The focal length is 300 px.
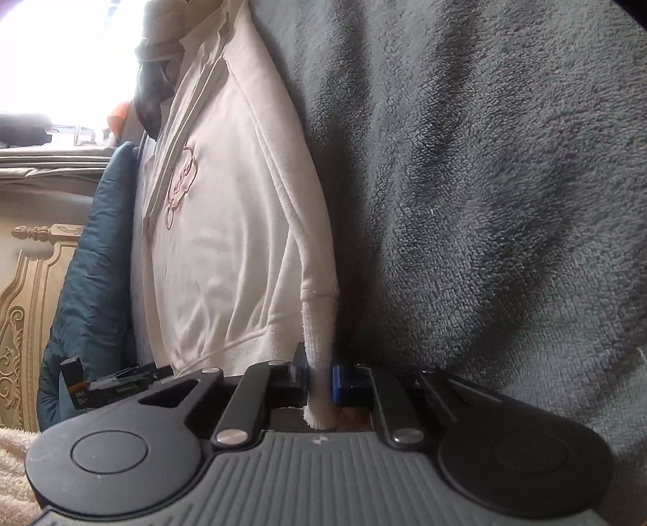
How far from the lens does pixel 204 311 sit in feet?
0.95

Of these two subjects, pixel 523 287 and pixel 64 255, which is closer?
pixel 523 287

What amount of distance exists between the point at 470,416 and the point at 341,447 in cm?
3.2

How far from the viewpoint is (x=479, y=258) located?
0.299ft

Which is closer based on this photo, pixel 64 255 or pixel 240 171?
pixel 240 171

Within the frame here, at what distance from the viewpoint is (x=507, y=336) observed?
0.08 m

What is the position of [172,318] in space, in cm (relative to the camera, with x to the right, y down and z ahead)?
(-21.0, 5.7, 39.5)

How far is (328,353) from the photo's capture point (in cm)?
11.3

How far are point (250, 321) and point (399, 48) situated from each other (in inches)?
7.74

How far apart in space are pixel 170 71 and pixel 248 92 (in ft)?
1.44

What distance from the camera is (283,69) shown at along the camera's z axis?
7.53 inches

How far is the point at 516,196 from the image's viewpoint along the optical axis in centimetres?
7.9

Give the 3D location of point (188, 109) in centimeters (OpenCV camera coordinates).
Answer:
(-18.6, -24.0, 35.2)

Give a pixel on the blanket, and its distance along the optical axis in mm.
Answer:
(485,182), 87 mm

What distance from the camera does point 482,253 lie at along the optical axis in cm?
9.0

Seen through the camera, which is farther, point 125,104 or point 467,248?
point 125,104

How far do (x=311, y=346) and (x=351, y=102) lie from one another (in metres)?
0.12

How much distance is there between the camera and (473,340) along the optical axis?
93mm
